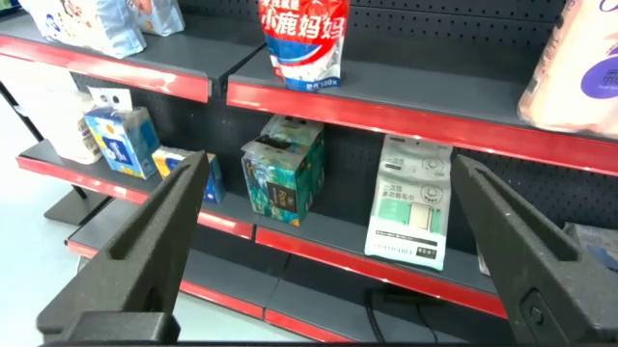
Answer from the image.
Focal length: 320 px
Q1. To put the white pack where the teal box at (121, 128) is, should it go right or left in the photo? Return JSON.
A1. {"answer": "left"}

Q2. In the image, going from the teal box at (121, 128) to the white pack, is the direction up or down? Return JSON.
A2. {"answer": "down"}

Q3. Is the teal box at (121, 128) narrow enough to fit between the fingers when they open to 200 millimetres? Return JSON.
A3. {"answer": true}

